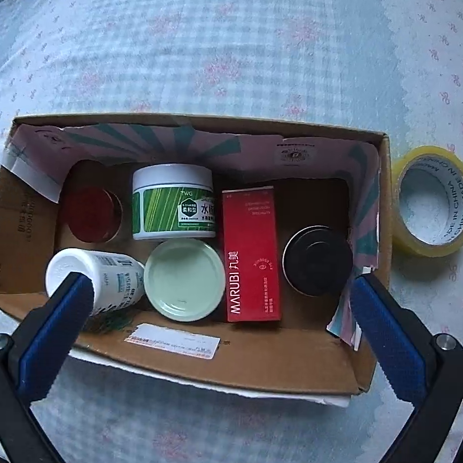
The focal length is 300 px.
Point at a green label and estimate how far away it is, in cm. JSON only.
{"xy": [173, 203], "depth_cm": 22.5}
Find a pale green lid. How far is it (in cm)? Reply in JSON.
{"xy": [184, 280], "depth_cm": 23.6}
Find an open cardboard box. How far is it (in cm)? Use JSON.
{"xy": [22, 248], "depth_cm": 25.3}
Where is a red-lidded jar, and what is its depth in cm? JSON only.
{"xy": [94, 213], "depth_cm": 26.0}
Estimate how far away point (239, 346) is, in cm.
20.5
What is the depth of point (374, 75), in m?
0.28
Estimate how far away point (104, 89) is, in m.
0.34
